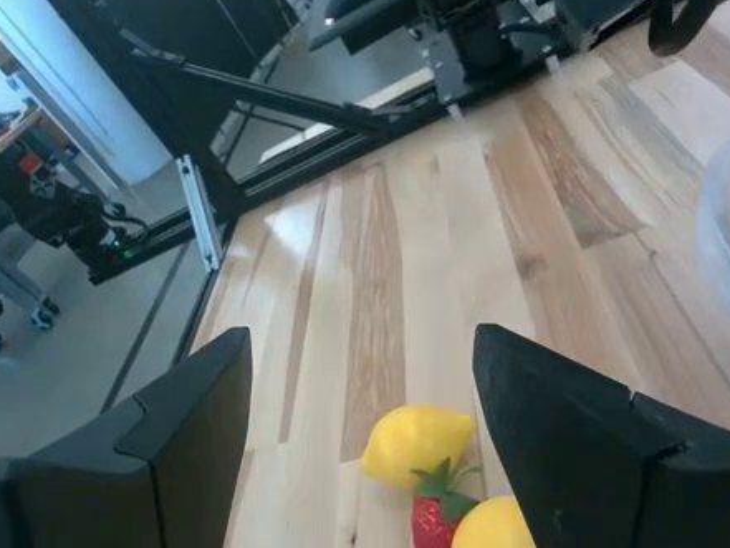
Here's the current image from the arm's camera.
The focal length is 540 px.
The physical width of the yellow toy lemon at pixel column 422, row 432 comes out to 4.7 cm.
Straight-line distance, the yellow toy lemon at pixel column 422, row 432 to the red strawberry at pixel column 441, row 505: 3.7 cm.
